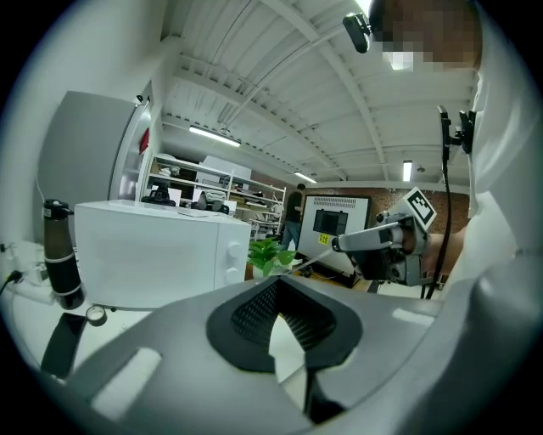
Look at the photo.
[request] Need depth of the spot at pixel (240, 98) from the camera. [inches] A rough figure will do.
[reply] The depth is 63 inches.
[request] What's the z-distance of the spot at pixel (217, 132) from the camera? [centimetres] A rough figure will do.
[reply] Estimated at 287 centimetres.
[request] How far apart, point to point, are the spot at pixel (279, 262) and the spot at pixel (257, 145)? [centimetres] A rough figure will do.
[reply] They're about 379 centimetres apart.
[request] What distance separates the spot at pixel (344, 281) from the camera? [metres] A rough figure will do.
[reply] The depth is 0.62 metres.
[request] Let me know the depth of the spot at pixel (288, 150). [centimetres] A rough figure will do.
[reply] 352 centimetres or so.
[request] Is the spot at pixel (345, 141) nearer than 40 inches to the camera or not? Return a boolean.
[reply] false
